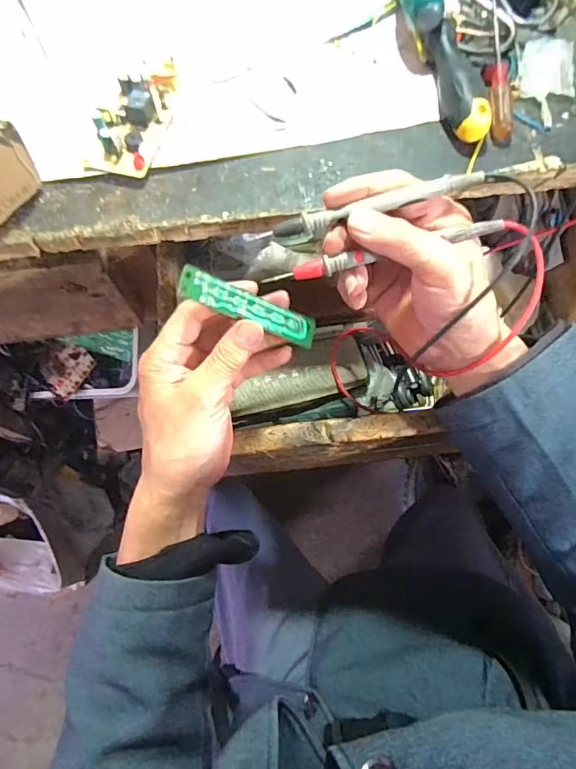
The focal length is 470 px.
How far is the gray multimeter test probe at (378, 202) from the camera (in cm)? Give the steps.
Endpoints: (259, 236), (485, 177)
Real size ≈ 14.1 cm
Size in the image = √((485 − 259)² + (236 − 177)²) = 234 px
Depth = focal length × real size / size in the image = 470 × 14.1 / 234 = 28.3 cm
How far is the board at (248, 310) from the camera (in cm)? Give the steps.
Endpoints: (178, 279), (314, 335)
Real size ≈ 9.7 cm
Size in the image = √((314 − 178)² + (335 − 279)²) = 147 px
Depth = focal length × real size / size in the image = 470 × 9.7 / 147 = 31.0 cm
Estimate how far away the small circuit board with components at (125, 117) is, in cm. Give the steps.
Endpoints: (165, 58), (138, 178)
Real size ≈ 9.2 cm
Size in the image = √((165 − 138)² + (178 − 58)²) = 123 px
Depth = focal length × real size / size in the image = 470 × 9.2 / 123 = 35.2 cm
